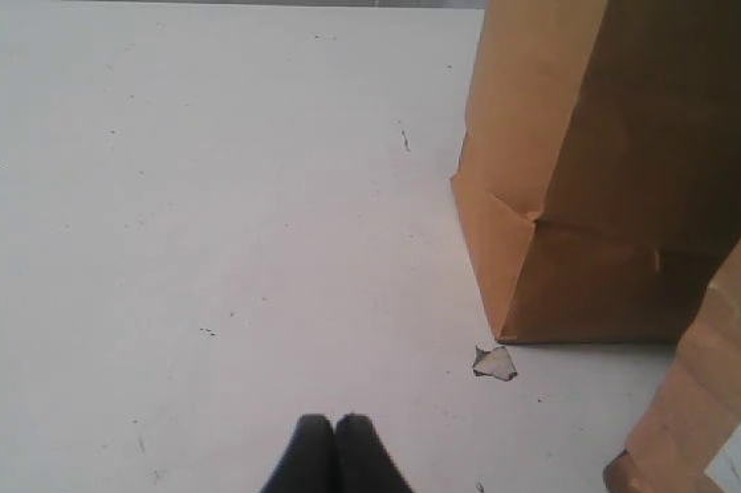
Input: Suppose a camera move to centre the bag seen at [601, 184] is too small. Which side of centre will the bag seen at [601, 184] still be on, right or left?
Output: right
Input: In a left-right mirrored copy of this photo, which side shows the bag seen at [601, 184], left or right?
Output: left
